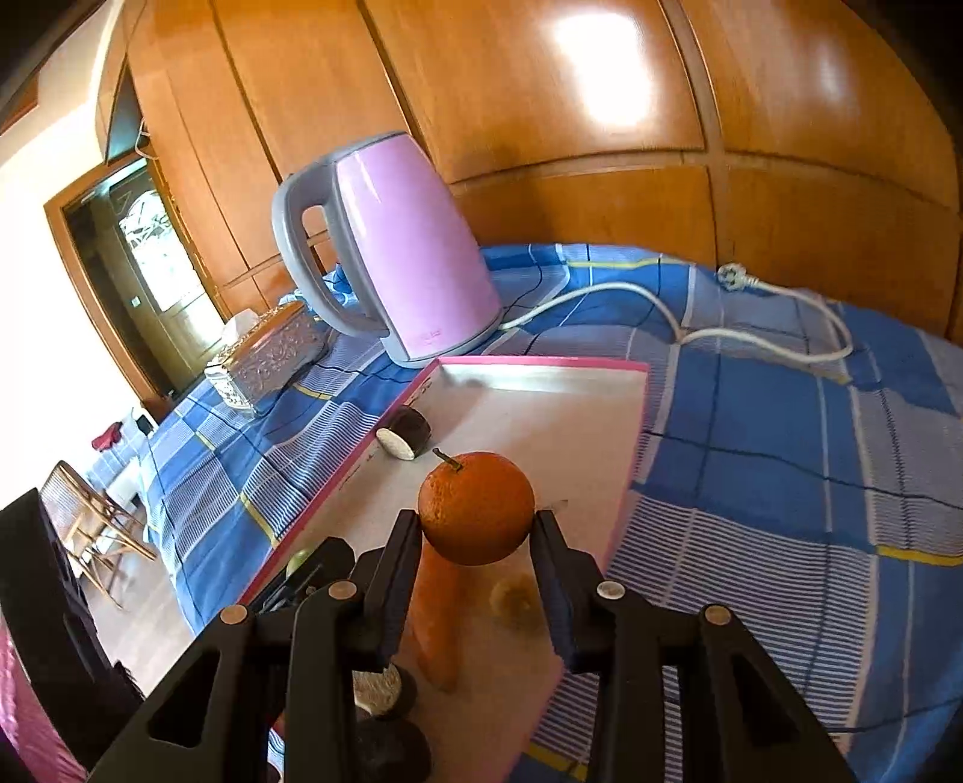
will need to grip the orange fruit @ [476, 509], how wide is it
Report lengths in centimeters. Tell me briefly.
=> Width-wise, the orange fruit @ [476, 509] comes in at 3.6 centimeters.
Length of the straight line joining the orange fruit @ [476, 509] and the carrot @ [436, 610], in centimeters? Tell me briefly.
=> Measured point to point, the orange fruit @ [476, 509] and the carrot @ [436, 610] are 8.8 centimeters apart.
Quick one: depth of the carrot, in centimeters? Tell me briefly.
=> The camera sees the carrot at a depth of 16.2 centimeters.
